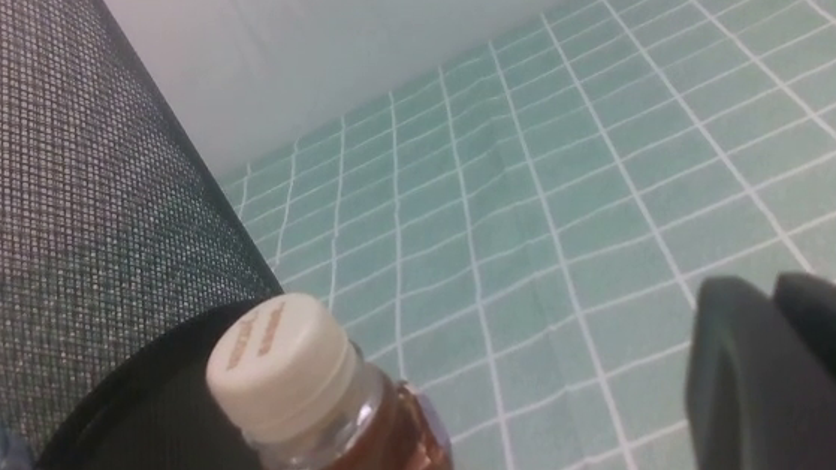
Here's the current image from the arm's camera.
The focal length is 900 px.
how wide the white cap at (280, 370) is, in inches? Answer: 1.3 in
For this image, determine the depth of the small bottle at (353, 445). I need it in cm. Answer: 21.1 cm
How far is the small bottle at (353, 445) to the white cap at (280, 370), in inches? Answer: 1.0 in
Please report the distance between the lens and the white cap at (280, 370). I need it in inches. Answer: 8.0 in
